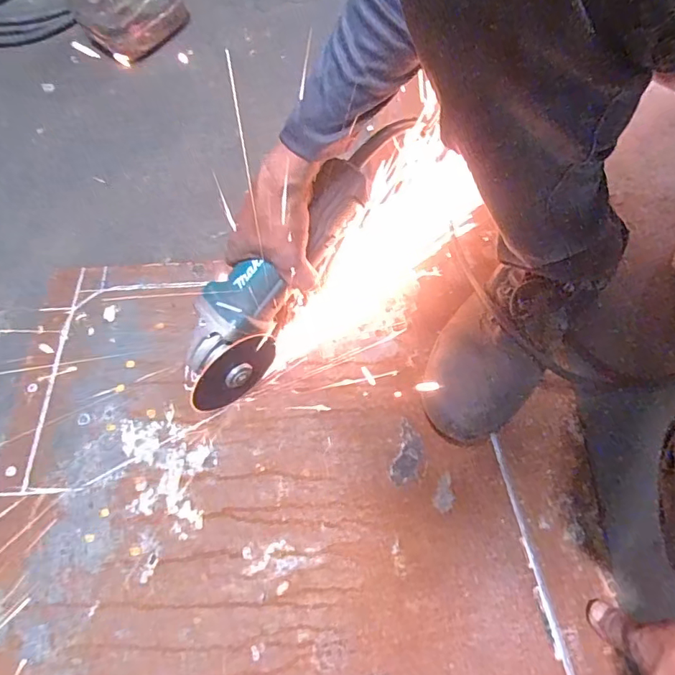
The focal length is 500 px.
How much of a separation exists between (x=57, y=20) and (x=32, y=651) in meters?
0.937

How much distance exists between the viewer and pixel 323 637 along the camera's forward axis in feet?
1.634

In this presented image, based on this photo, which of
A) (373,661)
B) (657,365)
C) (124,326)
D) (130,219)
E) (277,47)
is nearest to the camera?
(373,661)

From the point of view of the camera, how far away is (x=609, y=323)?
1.845ft

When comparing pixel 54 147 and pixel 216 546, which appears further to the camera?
pixel 54 147

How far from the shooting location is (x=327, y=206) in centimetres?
49.4

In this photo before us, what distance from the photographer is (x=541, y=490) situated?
518mm

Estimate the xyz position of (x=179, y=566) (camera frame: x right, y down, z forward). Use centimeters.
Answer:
(-15.4, 22.2, 53.3)

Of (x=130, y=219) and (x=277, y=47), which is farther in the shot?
(x=277, y=47)

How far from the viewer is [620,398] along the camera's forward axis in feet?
1.768

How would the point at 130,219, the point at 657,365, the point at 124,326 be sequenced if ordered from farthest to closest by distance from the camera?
the point at 130,219 > the point at 124,326 > the point at 657,365

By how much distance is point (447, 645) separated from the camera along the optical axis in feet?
1.585

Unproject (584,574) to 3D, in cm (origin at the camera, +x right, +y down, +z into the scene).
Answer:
(23.8, 22.4, 48.9)

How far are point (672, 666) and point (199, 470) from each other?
44.5 cm

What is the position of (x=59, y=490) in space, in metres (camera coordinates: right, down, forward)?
(-0.291, 0.157, 0.572)

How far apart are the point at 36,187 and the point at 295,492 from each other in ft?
1.977

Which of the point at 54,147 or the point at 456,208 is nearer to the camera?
the point at 456,208

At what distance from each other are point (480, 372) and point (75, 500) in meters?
0.442

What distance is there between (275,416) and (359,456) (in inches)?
4.02

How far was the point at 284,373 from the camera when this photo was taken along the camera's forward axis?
58.1 cm

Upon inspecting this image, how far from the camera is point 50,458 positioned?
583 mm

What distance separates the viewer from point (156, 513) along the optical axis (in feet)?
1.812

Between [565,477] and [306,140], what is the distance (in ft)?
1.388
